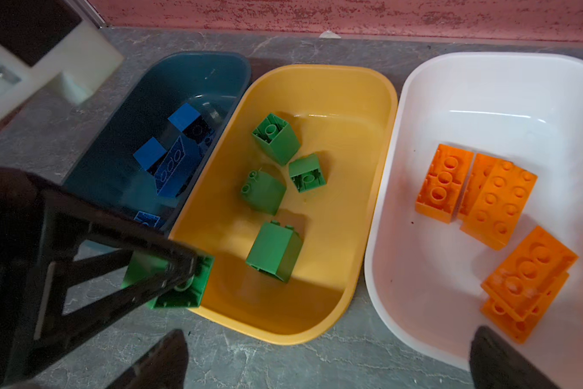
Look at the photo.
Closer to the TCP: the white tub at (543,64) or the teal tub at (203,64)? white tub
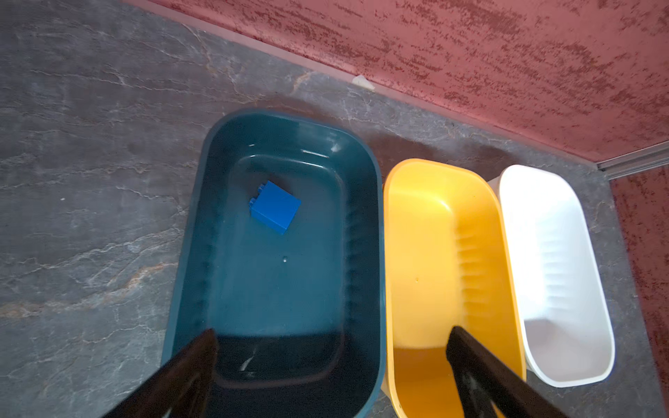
Closer to the TCP: the white tub at (564,253) or the yellow tub at (434,217)? yellow tub
